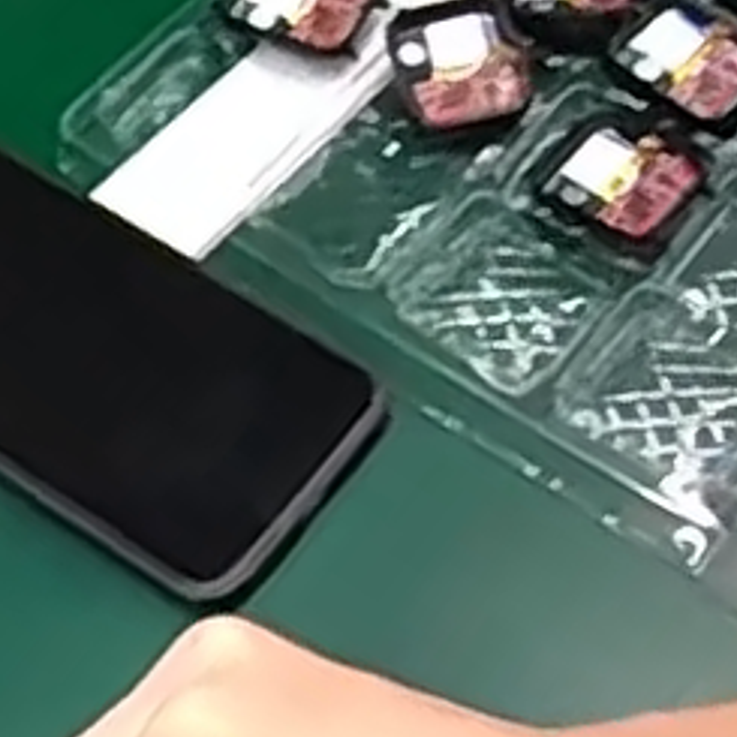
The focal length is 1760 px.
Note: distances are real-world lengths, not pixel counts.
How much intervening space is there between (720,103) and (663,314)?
73mm

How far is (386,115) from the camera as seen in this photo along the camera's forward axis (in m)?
0.514

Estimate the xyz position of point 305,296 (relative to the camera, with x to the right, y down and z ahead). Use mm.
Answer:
(-17, -20, 473)

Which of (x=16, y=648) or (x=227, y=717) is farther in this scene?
(x=16, y=648)

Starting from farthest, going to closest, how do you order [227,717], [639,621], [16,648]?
[16,648] > [639,621] > [227,717]

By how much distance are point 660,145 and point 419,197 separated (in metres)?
0.070

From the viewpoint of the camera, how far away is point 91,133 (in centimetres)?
51.3

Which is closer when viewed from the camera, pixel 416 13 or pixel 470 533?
pixel 470 533

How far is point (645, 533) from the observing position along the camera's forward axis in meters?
0.436

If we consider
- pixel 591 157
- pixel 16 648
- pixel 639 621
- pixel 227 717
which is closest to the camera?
pixel 227 717

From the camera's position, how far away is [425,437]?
46.2 centimetres

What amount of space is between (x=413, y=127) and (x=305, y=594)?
0.144m

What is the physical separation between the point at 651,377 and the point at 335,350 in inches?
3.32

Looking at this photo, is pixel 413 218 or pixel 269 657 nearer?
pixel 269 657

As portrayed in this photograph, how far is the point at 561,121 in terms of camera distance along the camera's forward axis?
0.506 metres

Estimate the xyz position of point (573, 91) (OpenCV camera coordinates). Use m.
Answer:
(0.060, -0.082, 0.511)

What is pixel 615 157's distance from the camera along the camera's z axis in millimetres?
489

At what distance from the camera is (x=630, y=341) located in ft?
1.544

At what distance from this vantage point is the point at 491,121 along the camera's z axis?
19.95 inches

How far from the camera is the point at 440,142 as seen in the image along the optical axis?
50.7cm

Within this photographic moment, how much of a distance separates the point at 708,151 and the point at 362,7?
0.117 metres

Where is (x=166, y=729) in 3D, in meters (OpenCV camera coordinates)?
(-0.038, 0.068, 0.339)

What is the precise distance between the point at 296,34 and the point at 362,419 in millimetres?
133
